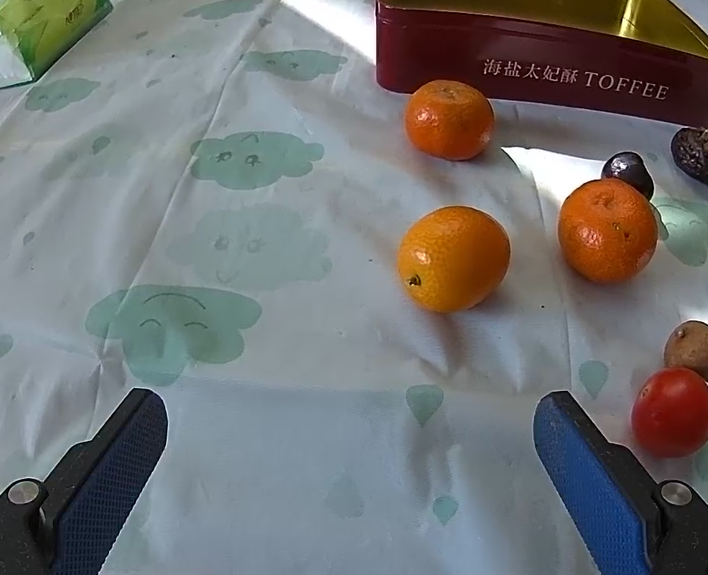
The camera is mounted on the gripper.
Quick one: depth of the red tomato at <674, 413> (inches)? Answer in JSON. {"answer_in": 4.6}
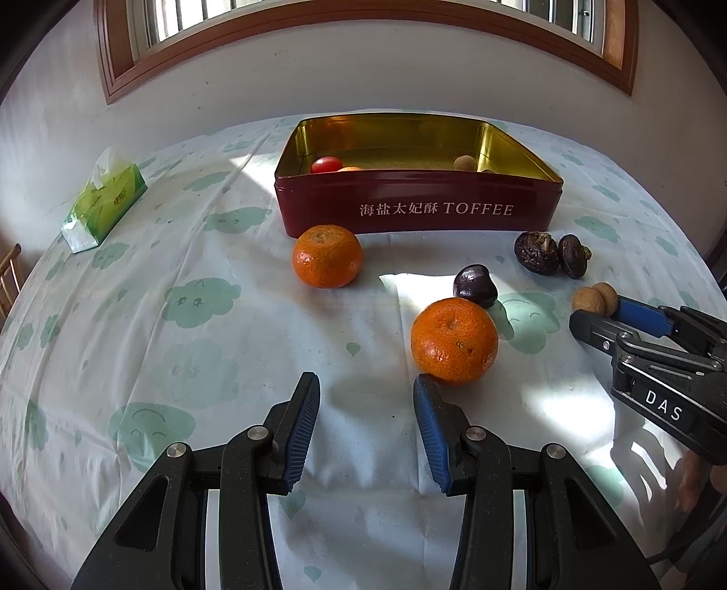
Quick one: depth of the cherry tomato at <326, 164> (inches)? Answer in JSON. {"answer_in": 9.1}
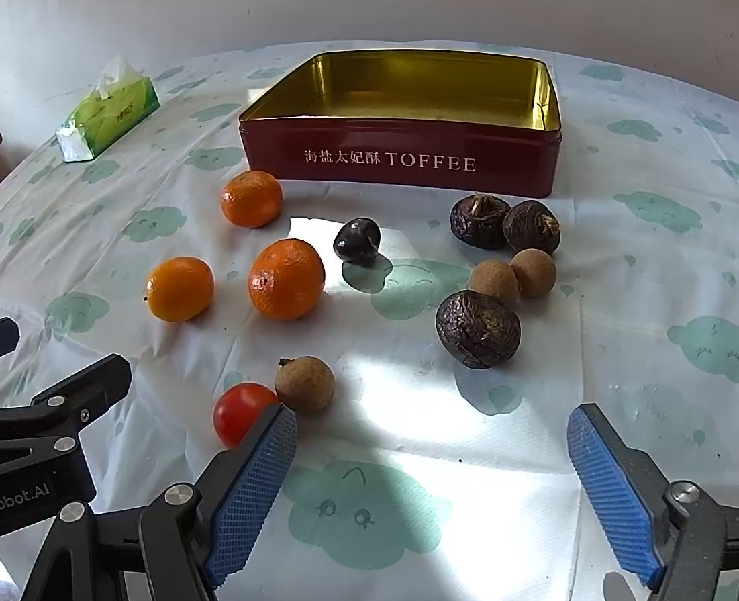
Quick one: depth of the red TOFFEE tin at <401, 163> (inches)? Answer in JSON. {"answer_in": 10.5}
